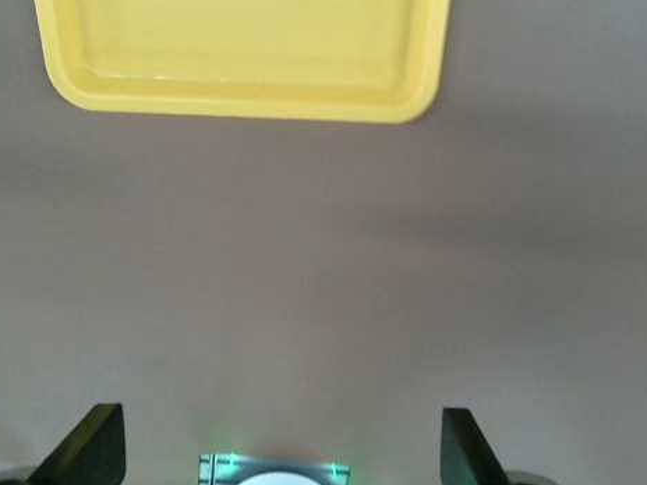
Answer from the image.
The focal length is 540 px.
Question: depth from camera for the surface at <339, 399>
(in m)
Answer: Around 0.66 metres.

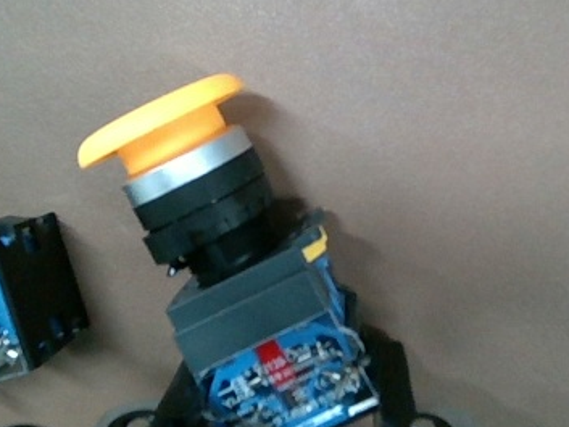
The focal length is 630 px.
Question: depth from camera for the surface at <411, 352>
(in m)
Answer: Around 0.16 metres.

